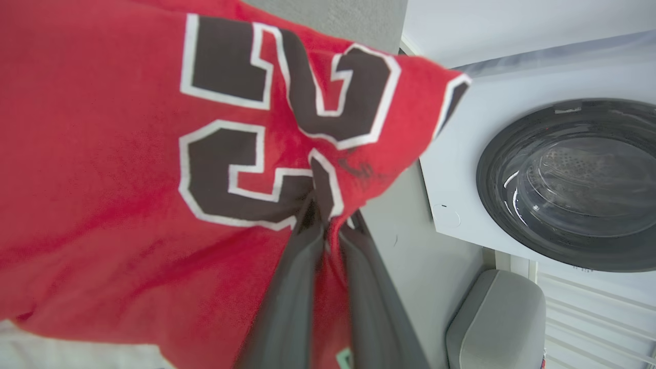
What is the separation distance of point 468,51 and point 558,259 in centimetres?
66.1

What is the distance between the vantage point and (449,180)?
2.855ft

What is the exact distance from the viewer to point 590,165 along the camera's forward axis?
0.593 metres

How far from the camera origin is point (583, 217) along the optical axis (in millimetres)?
657

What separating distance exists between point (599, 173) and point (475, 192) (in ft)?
0.991

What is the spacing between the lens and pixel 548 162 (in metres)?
0.655

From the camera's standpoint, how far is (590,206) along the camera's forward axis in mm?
638

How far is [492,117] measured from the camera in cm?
68.5

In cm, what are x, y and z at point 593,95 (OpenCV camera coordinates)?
(58.5, -19.1, 51.8)

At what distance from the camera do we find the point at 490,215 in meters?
0.800

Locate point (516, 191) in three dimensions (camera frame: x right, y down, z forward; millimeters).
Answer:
(567, 27, 736)

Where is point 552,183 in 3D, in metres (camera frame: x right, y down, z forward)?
(0.626, 0.004, 0.674)

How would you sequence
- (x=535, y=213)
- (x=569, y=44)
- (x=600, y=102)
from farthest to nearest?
(x=535, y=213) > (x=569, y=44) > (x=600, y=102)

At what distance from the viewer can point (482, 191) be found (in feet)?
2.560

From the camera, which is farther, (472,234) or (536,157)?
(472,234)

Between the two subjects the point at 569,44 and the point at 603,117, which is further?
the point at 569,44

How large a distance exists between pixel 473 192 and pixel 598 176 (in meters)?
0.306

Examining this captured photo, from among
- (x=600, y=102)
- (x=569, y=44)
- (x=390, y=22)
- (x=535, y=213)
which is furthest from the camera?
(x=535, y=213)

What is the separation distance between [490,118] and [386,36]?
0.606 m

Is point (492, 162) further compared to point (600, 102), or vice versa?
point (492, 162)

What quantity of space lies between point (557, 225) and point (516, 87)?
417 mm

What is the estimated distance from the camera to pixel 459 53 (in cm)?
76.4

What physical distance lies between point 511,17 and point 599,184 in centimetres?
47.2
